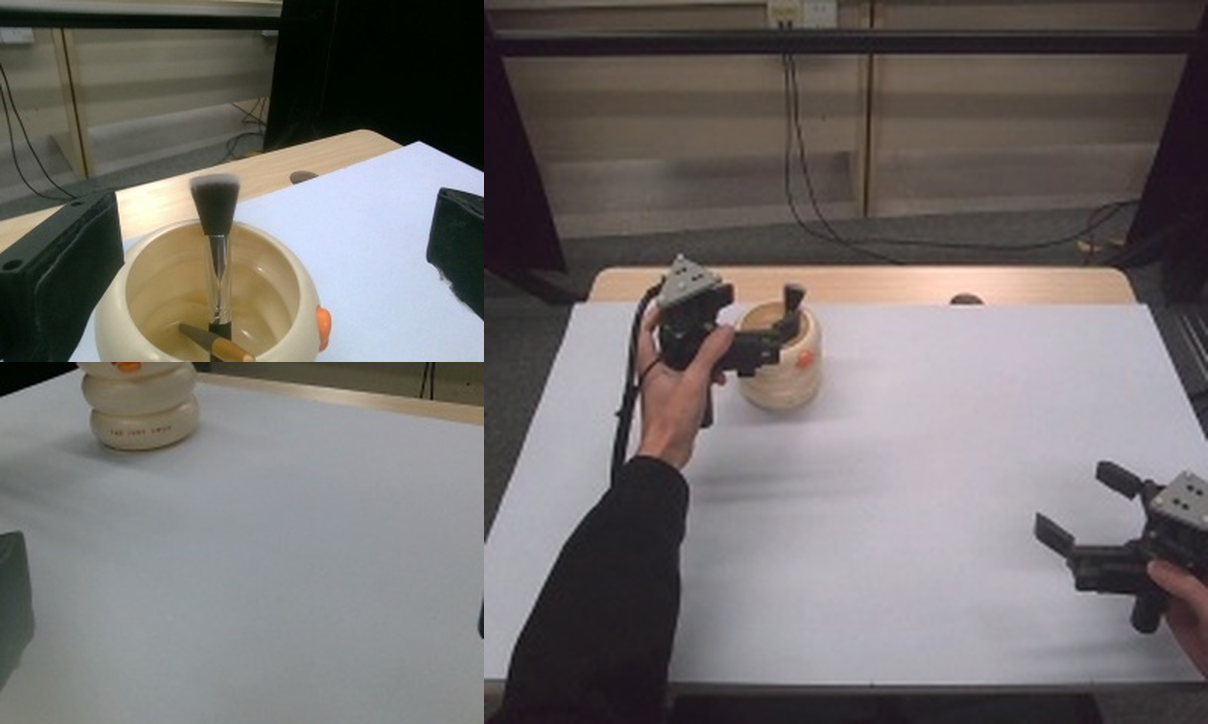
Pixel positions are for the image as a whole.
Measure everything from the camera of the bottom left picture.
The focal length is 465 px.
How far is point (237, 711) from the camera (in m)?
0.186
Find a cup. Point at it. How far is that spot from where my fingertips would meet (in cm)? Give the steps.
Where the fingertips would meet: pixel (249, 543), depth: about 11.2 cm
Cup: pixel (135, 384), depth: about 37.5 cm
Forward = object depth - fingertip depth = 37.5 - 11.2 = 26.3 cm
Right of the fingertips: about -7.1 cm
Down from the fingertips: about -11.3 cm
Total distance = sqrt(forward^2 + right^2 + down^2) = sqrt(26.3^2 + (-7.1)^2 + (-11.3)^2) = 29.5 cm
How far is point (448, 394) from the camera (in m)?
1.396
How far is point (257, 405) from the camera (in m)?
0.481
